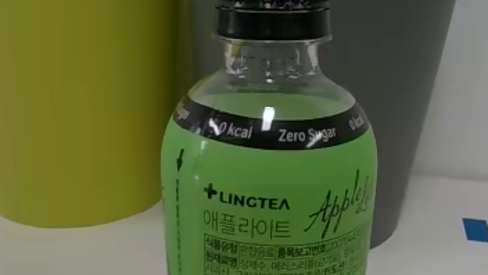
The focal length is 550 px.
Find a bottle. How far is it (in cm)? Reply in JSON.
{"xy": [268, 188], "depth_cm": 13.2}
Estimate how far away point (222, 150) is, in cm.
13.4
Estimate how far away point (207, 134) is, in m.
0.136
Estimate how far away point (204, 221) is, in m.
0.139
